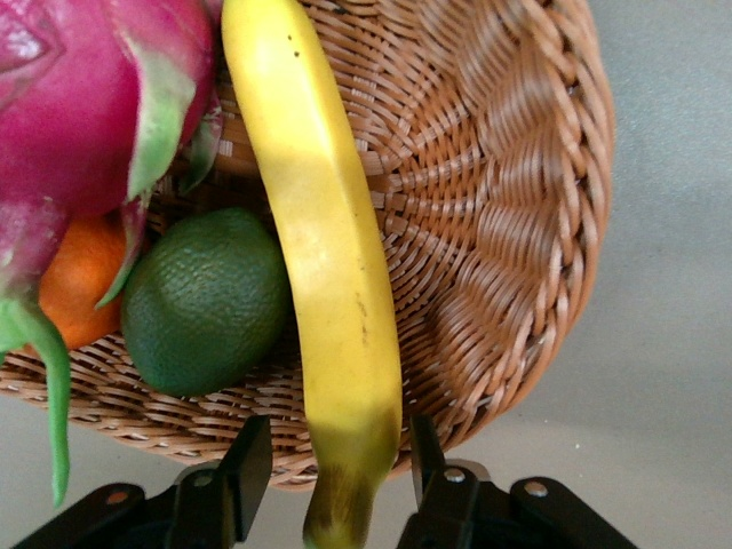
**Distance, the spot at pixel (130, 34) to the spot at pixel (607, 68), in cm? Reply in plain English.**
The spot at pixel (130, 34) and the spot at pixel (607, 68) are 17.9 cm apart.

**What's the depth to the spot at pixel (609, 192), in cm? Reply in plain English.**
Along the camera's viewing axis, the spot at pixel (609, 192) is 13.3 cm out.

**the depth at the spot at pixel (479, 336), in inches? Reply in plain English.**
In this image, the depth of the spot at pixel (479, 336) is roughly 6.6 in.

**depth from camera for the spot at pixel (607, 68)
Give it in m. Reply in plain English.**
The spot at pixel (607, 68) has a depth from the camera of 0.184 m.

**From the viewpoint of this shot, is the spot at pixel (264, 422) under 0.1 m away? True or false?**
False.

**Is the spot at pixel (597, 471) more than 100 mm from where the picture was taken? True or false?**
True.

